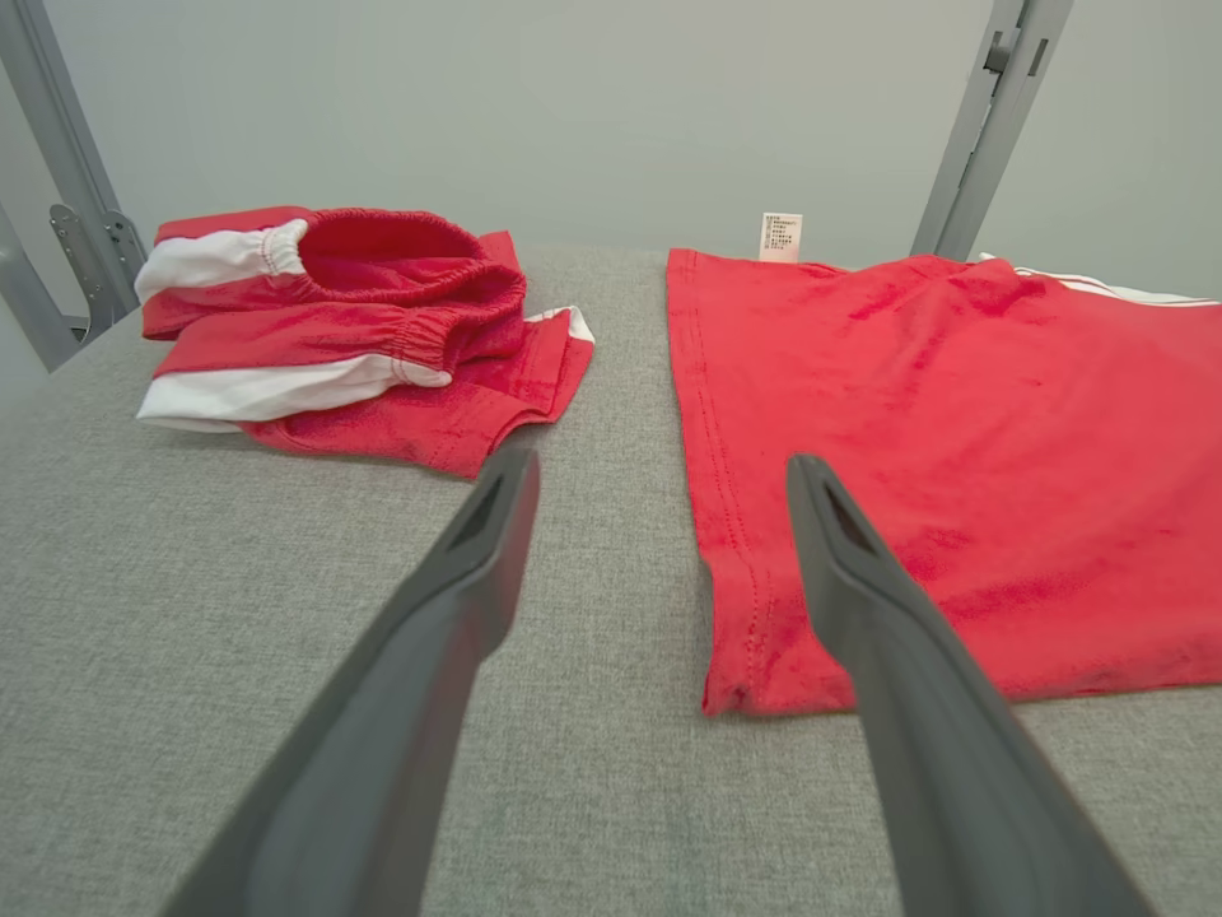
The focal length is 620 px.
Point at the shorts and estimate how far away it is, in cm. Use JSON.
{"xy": [349, 333], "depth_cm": 22.6}
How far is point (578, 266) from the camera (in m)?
0.393
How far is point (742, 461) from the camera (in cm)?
24.8
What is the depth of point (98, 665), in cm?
17.7
